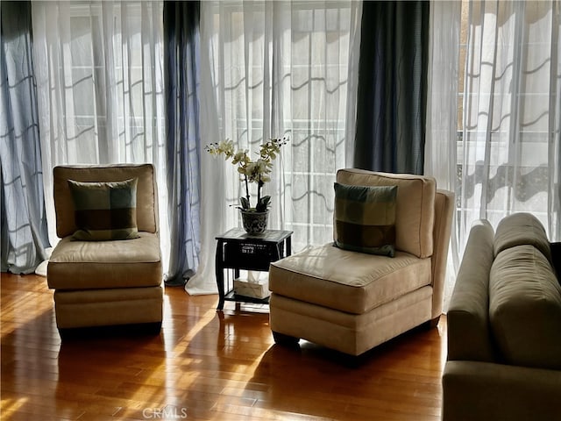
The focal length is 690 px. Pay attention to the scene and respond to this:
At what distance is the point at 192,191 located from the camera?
516 cm

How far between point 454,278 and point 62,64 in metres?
3.33

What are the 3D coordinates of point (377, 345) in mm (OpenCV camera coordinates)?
(528, 734, 3762)

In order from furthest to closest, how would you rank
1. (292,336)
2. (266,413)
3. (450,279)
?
(450,279) → (292,336) → (266,413)

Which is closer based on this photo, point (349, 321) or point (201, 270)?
point (349, 321)

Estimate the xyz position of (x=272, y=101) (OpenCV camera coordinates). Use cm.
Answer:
(-6, -77, 486)

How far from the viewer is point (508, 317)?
207cm

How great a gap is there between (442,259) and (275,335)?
1.10m

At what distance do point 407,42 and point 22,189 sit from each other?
10.6 feet

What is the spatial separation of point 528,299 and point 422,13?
286cm

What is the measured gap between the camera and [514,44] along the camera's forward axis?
14.0ft

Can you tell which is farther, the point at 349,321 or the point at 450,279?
the point at 450,279

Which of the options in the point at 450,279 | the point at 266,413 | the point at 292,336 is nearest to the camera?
the point at 266,413

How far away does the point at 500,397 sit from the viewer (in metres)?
2.06

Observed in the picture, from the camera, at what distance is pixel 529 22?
167 inches

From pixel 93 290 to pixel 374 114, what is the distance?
2.15m

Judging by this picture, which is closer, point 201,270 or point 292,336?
point 292,336

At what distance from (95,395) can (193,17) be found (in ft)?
9.20

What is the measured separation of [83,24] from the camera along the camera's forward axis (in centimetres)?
524

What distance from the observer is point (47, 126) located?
5.45m

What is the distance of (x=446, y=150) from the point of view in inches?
179

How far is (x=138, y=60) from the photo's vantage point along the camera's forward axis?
16.9ft

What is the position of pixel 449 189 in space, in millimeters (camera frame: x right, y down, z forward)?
(1114, -136, 4555)
